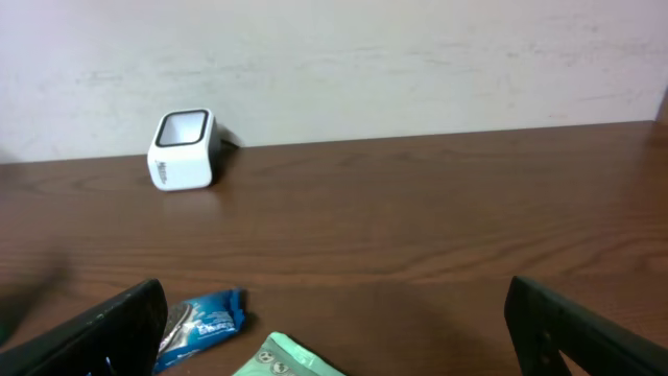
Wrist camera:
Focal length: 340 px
[request] Suppose the photo fades out column by column, beginning on the right. Is the boxy white scanner gone before the middle of the picture?
[reply] no
[request] When handing tools across in bottom-to-top image order, which of the blue Oreo packet at (x=205, y=319) or the boxy white scanner passes over last?
[reply] the boxy white scanner
